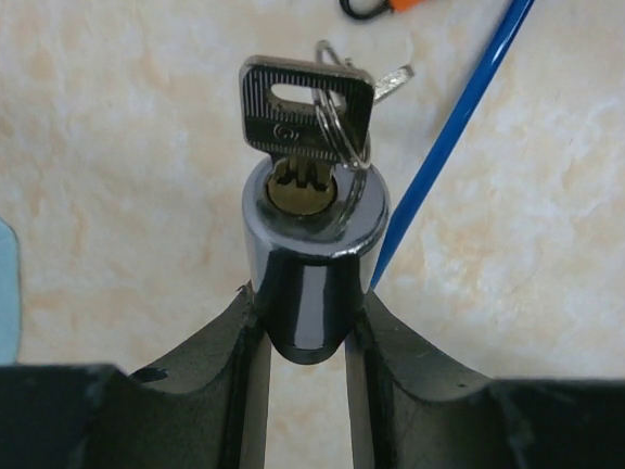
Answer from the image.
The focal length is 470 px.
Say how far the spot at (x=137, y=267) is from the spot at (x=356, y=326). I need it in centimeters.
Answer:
36.5cm
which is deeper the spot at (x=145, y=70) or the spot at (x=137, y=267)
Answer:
the spot at (x=137, y=267)
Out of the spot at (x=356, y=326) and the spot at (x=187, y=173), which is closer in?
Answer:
the spot at (x=356, y=326)
